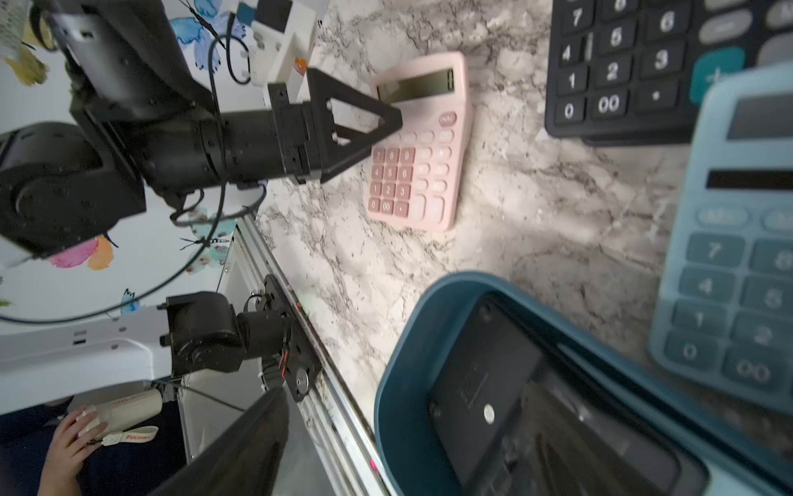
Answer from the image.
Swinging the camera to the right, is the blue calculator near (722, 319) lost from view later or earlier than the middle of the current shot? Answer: Later
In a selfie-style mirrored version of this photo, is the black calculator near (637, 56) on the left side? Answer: Yes
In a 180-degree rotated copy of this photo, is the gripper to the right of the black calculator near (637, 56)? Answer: Yes
